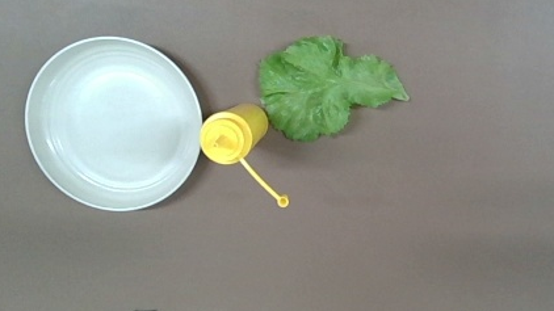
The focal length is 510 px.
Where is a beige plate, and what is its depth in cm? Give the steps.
Location: (113, 124)
Endpoints: (113, 37), (113, 210)
Size in the image = 210 − 37 = 173 px
Physical size ≈ 19.9 cm
Depth = focal length × physical size / size in the image = 510 × 19.9 / 173 = 58.7 cm
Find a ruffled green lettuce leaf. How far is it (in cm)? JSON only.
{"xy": [324, 88], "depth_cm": 58.1}
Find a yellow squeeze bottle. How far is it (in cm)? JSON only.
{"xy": [231, 134], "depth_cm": 44.9}
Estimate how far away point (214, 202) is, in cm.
61.2
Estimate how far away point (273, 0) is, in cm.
57.8
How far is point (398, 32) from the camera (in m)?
0.587
